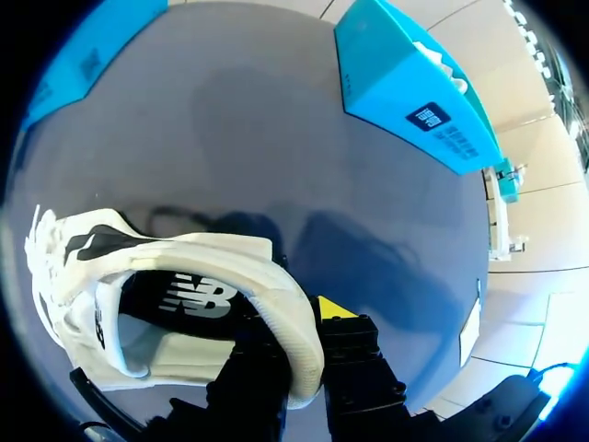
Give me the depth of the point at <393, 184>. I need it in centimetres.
25.1
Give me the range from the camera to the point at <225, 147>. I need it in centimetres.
16.7
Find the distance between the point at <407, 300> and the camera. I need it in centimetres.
24.6
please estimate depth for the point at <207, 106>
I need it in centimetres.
16.0
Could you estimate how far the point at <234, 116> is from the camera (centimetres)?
17.2
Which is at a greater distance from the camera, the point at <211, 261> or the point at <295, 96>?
point at <295, 96>
